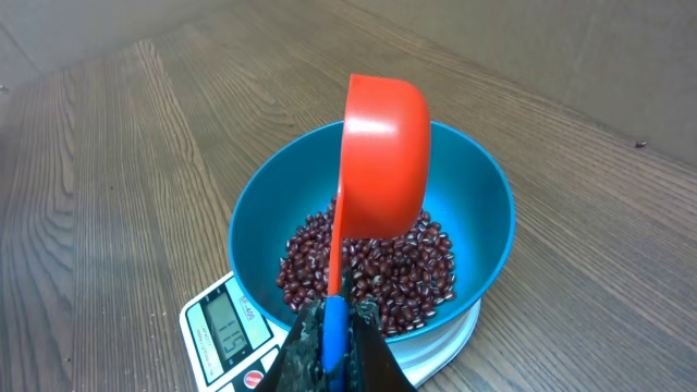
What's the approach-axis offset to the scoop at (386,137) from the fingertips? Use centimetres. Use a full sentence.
The along-axis distance from the fingertips to the scoop at (386,137) works out to 3.5 cm.
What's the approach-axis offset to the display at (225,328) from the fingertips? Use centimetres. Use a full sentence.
The along-axis distance from the fingertips to the display at (225,328) works out to 12.9 cm.
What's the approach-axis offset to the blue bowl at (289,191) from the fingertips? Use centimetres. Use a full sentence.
The along-axis distance from the fingertips to the blue bowl at (289,191) works out to 17.6 cm.
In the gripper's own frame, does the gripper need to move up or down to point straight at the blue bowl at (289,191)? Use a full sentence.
For pointing at the blue bowl at (289,191), the required vertical shift in the tool frame is down.
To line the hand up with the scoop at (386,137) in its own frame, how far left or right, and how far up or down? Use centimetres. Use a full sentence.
To center the scoop at (386,137) on the tool axis, the gripper moves 1.2 cm right and 4.1 cm up.
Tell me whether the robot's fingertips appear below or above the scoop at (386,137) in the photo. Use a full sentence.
In the photo, the robot's fingertips are below the scoop at (386,137).
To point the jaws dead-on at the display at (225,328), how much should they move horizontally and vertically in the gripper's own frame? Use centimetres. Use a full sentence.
The alignment correction needed for the display at (225,328) in the gripper's own frame is 9.2 cm left and 13.3 cm down.
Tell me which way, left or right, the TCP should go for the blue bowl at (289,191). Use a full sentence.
Horizontally, the blue bowl at (289,191) is offset from the gripper to the left.
